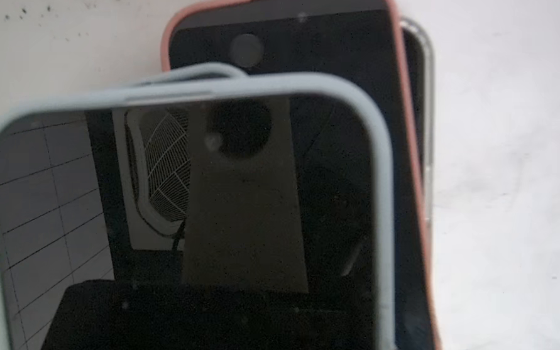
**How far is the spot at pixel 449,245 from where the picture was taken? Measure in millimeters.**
176 millimeters

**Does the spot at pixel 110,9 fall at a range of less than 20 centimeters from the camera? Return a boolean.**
true

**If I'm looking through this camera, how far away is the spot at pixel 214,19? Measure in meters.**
0.123 meters

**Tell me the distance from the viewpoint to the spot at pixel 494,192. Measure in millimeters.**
182 millimeters

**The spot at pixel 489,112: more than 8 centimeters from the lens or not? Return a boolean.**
true

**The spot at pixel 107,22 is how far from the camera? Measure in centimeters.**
13.3 centimeters

